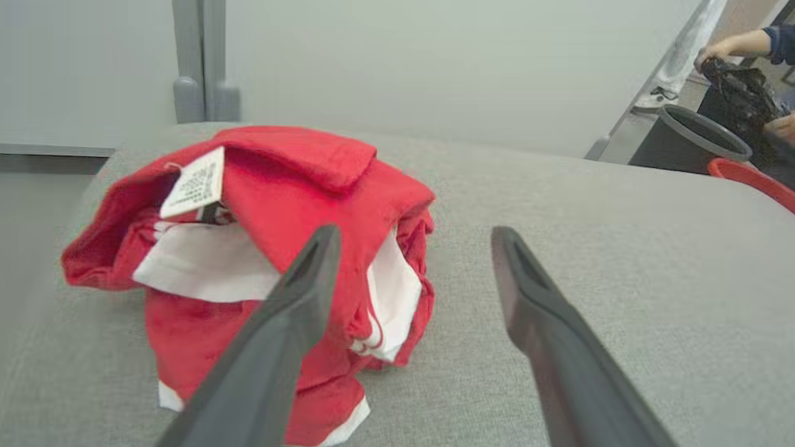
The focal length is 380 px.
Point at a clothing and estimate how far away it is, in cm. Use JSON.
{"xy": [306, 179], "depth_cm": 18.3}
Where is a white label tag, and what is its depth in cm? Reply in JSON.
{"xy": [196, 191], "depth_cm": 15.8}
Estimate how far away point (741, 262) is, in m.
0.45
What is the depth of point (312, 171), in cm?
17.8
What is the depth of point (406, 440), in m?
0.21
